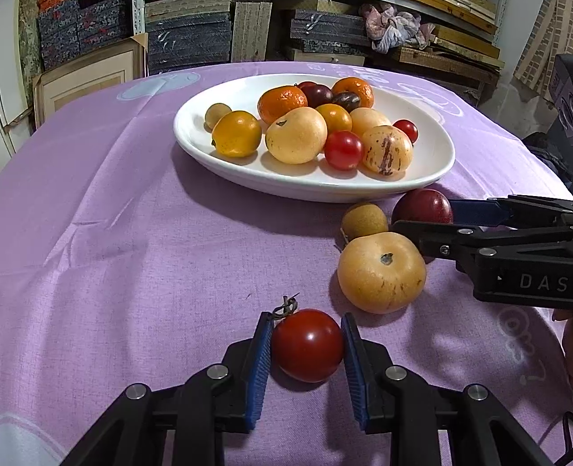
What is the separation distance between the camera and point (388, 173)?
0.20 meters

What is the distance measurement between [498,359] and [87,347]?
0.23 m

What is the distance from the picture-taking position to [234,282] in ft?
0.48

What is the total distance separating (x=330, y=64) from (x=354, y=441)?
671mm

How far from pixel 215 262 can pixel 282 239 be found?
0.141ft

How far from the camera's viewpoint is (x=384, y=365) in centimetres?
7.8

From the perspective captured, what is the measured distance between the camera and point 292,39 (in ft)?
3.61

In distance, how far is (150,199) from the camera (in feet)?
0.63

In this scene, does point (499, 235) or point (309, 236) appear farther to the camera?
point (309, 236)

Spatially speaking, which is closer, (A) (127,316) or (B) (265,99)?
(A) (127,316)

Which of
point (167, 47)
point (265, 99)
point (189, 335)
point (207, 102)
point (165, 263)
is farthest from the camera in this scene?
point (167, 47)

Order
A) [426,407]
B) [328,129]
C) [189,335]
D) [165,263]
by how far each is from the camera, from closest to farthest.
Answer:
1. [426,407]
2. [189,335]
3. [165,263]
4. [328,129]

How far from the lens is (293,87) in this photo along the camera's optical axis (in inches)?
9.21

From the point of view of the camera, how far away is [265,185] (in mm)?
161

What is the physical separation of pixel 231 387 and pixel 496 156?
42.9cm

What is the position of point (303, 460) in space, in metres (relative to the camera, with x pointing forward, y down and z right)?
(0.085, 0.093, 0.005)

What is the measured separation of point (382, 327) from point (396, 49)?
1.35 m

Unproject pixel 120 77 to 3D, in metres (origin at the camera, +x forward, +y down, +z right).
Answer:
(0.898, -0.685, -0.735)

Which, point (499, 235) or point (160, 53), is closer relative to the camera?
point (499, 235)

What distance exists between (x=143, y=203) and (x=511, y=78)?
73.55 inches

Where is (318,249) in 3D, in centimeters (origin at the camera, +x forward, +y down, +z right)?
(16.4, 1.0, 1.9)

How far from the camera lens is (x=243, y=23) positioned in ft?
3.18

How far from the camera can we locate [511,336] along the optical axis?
121 mm
